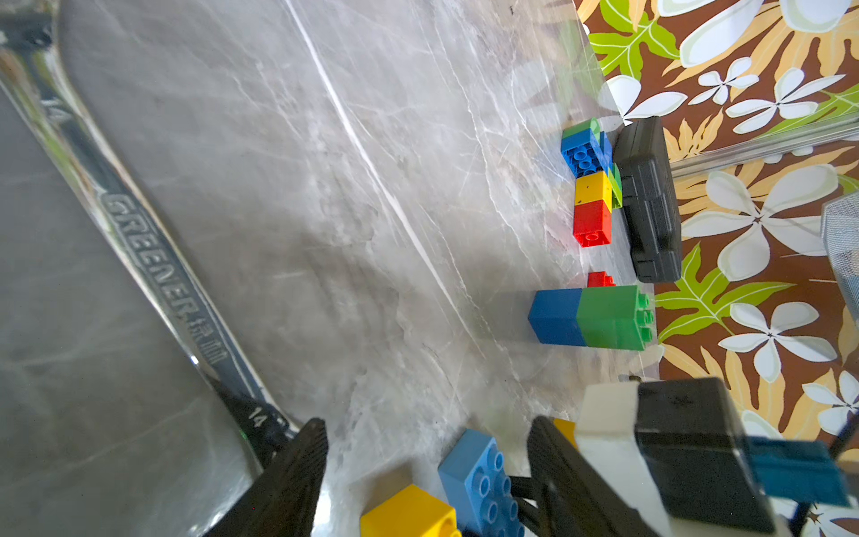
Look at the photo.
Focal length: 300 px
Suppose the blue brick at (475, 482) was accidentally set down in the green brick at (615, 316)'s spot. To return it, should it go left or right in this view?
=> left
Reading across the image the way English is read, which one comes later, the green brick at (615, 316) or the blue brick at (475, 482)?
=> the green brick
